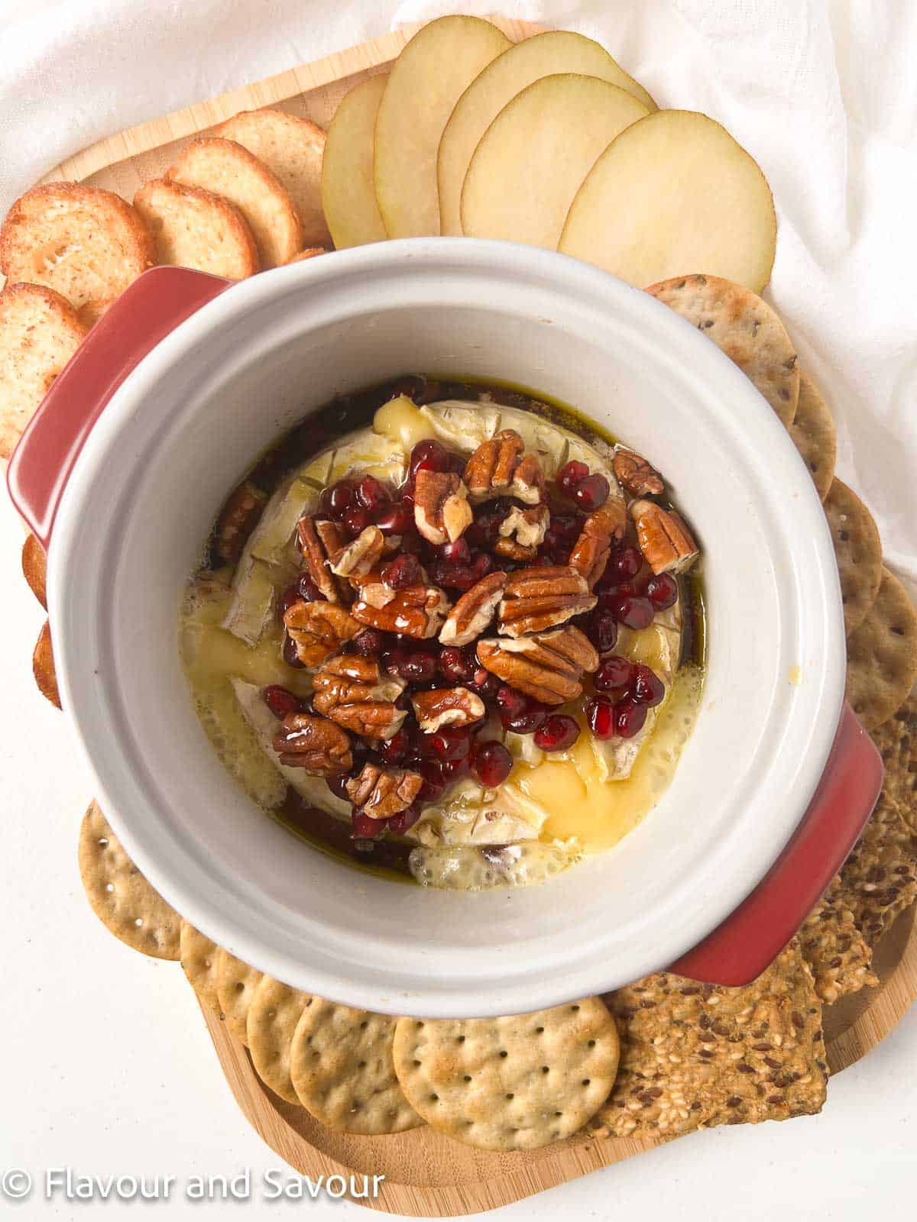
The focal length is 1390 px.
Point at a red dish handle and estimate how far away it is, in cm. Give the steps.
Position in the image: (796, 865)
Endpoints: (718, 983), (874, 745)
Size in the image = sqrt((874 - 718)^2 + (983 - 745)^2) = 285 px
True size: about 5.2 cm
Depth = focal length * true size / size in the image = 1390 * 5.2 / 285 = 25.4 cm
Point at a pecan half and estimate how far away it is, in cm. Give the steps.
Position in the image: (542, 663)
Endpoints: (478, 659), (597, 666)
Size in the image = sqrt((597 - 478)^2 + (666 - 659)^2) = 119 px
True size: about 2.4 cm
Depth = focal length * true size / size in the image = 1390 * 2.4 / 119 = 28.0 cm
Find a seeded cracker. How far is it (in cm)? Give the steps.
Position in the image: (718, 1051)
Endpoints: (615, 1083), (821, 1022)
Size in the image = sqrt((821 - 615)^2 + (1083 - 1022)^2) = 215 px
True size: about 4.9 cm
Depth = focal length * true size / size in the image = 1390 * 4.9 / 215 = 31.7 cm
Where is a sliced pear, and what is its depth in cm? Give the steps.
Position in the image: (426, 117)
Endpoints: (387, 232), (458, 17)
Size in the image = sqrt((458 - 387)^2 + (232 - 17)^2) = 226 px
True size: about 5.3 cm
Depth = focal length * true size / size in the image = 1390 * 5.3 / 226 = 32.6 cm
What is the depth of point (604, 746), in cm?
28.8
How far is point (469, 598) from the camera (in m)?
0.279
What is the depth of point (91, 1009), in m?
0.362
